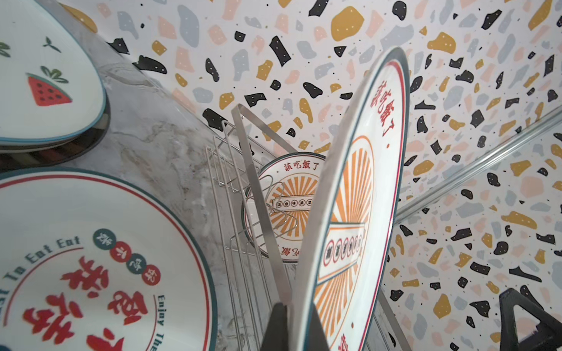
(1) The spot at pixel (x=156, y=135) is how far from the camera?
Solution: 38.9 cm
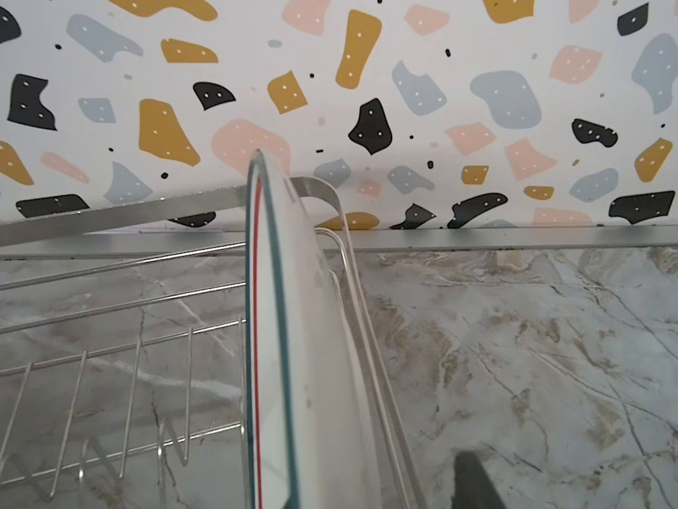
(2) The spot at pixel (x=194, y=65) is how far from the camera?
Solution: 29.3 cm
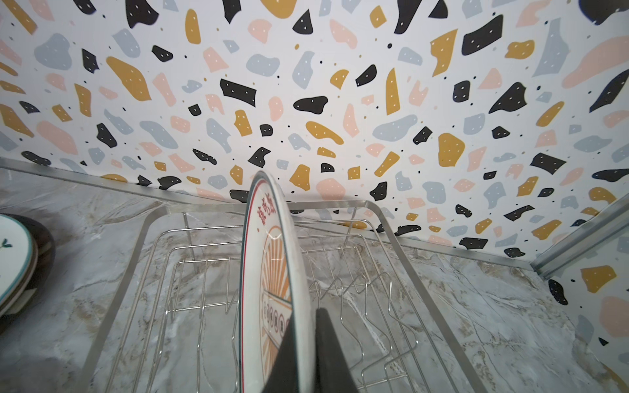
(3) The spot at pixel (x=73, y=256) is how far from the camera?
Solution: 31.1 cm
